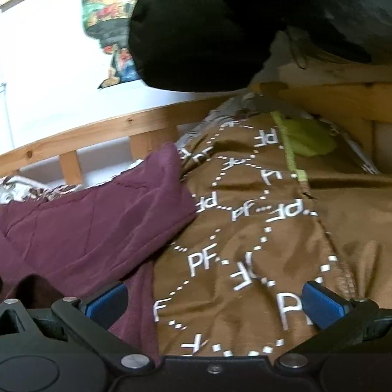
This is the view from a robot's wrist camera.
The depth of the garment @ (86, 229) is 0.389 meters.
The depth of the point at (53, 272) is 0.321 meters.
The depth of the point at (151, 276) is 0.272 meters.
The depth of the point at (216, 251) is 0.262 meters.
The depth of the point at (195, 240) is 0.295 meters.
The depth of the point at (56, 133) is 0.667 meters.
